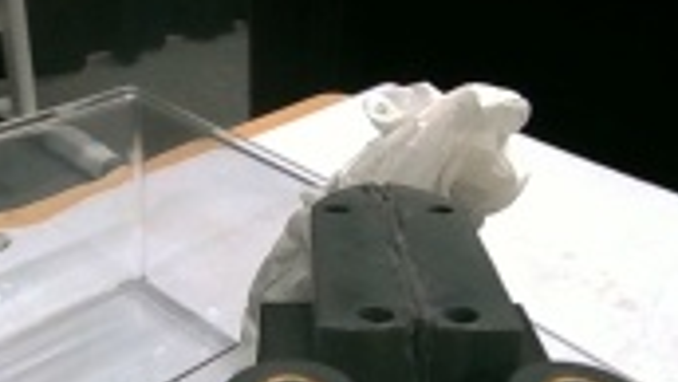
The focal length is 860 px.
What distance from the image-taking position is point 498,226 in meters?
0.528

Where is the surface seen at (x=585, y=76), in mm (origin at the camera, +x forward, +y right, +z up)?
(1256, 353, 165)

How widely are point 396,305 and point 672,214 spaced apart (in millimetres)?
513

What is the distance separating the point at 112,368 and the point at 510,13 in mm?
1063

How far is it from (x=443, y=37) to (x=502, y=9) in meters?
0.129

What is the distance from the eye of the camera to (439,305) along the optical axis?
0.086 meters

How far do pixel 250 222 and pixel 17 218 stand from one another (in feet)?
0.335

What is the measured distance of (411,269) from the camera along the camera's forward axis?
9.5cm

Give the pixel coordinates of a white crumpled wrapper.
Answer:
(439, 135)

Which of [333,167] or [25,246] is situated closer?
[25,246]

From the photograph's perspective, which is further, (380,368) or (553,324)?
(553,324)

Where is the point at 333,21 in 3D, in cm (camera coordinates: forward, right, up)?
(151.0, -1.2, 29.7)

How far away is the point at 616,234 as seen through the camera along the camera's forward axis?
53.0 centimetres

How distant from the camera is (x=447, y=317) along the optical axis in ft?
0.279

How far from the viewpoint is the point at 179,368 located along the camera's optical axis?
0.390 metres

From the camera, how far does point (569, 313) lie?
0.459m

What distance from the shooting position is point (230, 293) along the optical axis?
394 millimetres

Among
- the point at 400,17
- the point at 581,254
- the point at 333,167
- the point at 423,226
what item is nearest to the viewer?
the point at 423,226
